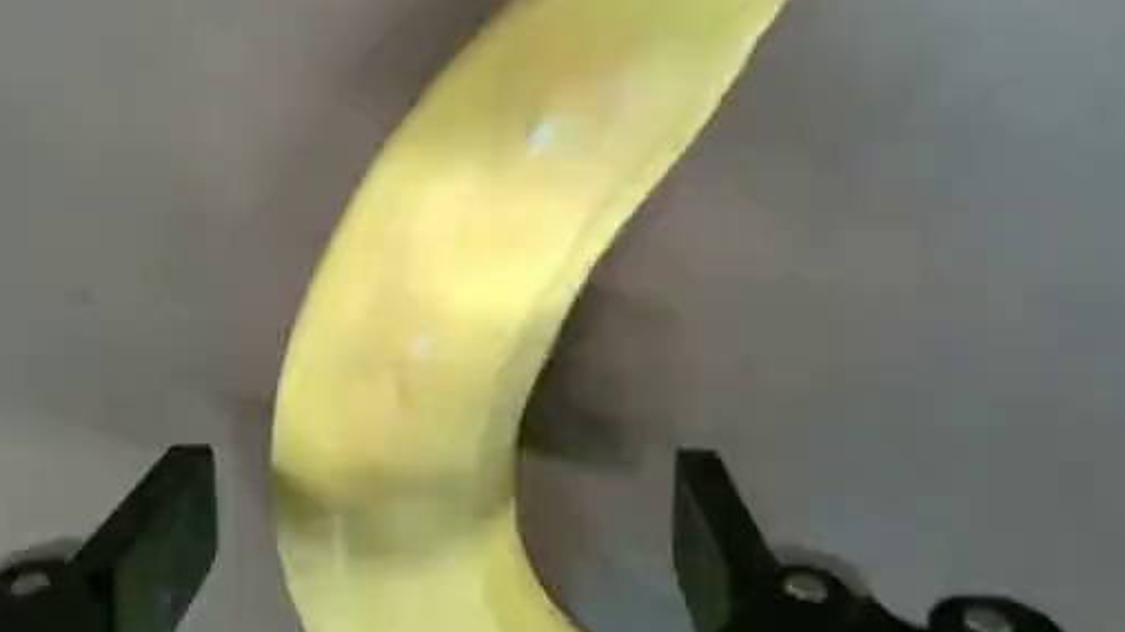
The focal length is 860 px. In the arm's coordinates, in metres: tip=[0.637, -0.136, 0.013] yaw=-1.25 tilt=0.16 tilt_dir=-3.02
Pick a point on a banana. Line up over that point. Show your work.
Banana: at (493, 313)
Going straight down, the gripper lands at: (448, 468)
Offset right in the image ≈ 0.009 m
Offset up in the image ≈ 0.039 m
Image right, in the arm's axes = (cos(yaw), sin(yaw)) = (cos(-1.25), sin(-1.25)) = (0.315, -0.949)
Image up, in the arm's axes = (-sin(yaw), cos(yaw)) = (0.949, 0.315)
Move = offset right × image right + offset up × image up = 0.009 × (0.315, -0.949) + 0.039 × (0.949, 0.315) = (0.040, 0.004) m
Goal = tip + move = (0.637, -0.136) + (0.040, 0.004) = (0.677, -0.132) m
Length of the move = √(0.040² + 0.004²) = 0.040 m
Lined up already (within 0.02 m)? 0.040 ≥ 0.02, so no
